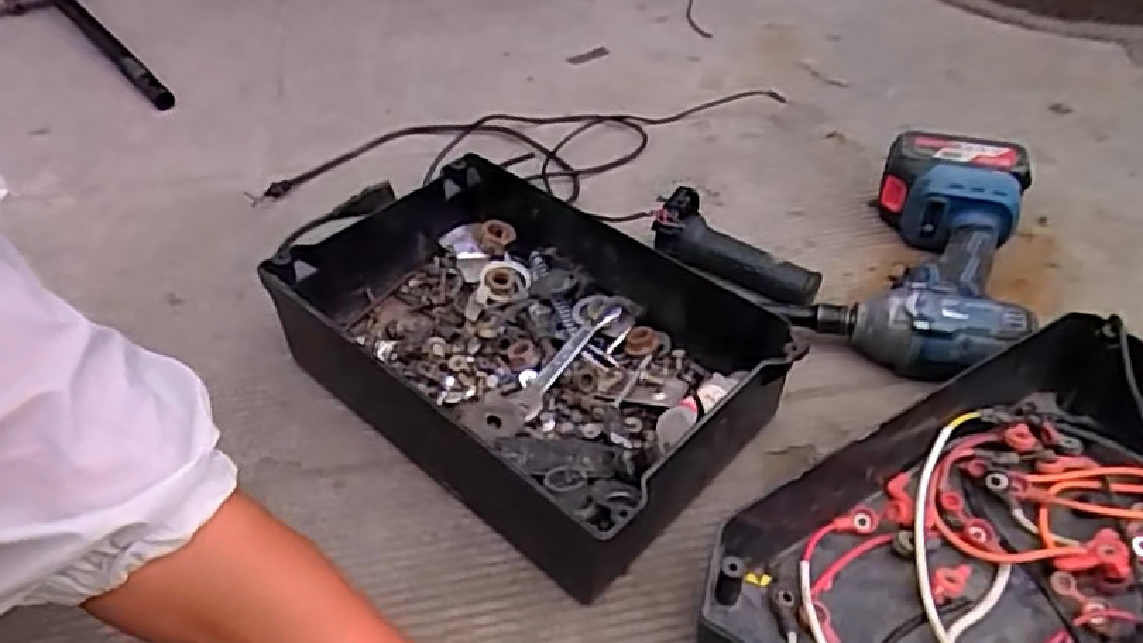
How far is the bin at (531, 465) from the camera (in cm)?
60.4
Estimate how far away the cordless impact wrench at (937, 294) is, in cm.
68.3
